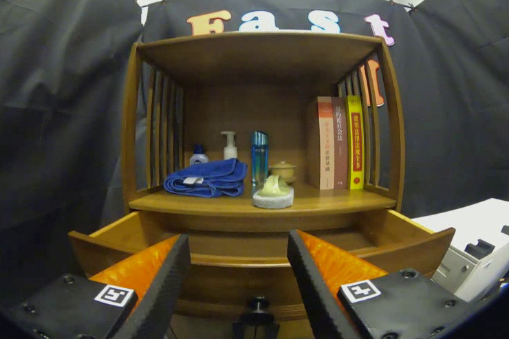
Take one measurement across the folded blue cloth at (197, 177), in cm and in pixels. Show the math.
Actual span ≈ 19.3 cm
Endpoints: (166, 177), (245, 177)
Span in pixels = 245 − 166 = 79 px
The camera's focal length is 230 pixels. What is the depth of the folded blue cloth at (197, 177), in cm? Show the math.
Depth = focal length × actual span / span in pixels = 230 × 19.3 / 79 = 56.2 cm
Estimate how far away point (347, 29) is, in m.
1.043
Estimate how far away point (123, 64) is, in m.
1.064
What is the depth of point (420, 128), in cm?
96.9
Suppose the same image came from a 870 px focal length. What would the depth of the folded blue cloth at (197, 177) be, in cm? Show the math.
Depth = focal length × actual span / span in pixels = 870 × 19.3 / 79 = 212.5 cm
